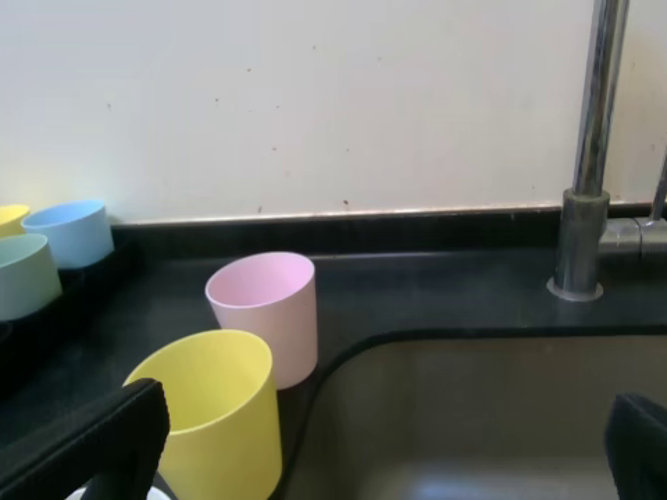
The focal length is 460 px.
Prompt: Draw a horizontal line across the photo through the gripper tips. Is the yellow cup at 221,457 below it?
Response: yes

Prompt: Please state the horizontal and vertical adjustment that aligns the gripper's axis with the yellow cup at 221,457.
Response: 7.9 centimeters left, 10.5 centimeters down

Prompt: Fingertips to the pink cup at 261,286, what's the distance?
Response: 25.9 centimeters

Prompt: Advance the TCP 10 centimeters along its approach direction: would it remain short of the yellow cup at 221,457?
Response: no

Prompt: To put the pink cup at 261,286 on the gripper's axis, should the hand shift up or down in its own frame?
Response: down

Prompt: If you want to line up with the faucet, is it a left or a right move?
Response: right

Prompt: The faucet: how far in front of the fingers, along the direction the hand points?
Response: 25.8 centimeters

